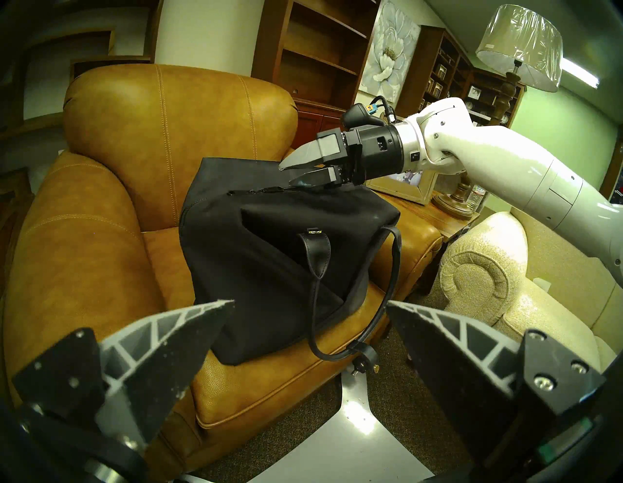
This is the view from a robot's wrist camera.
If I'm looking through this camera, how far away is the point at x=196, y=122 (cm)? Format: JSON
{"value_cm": 66.7}
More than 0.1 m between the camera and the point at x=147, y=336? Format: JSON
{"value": false}
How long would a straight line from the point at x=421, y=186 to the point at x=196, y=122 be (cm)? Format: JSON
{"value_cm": 91.8}
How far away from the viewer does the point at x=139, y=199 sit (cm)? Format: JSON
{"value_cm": 62.3}
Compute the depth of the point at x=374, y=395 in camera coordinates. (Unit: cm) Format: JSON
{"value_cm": 87.3}
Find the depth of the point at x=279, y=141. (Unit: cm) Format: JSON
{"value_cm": 90.0}
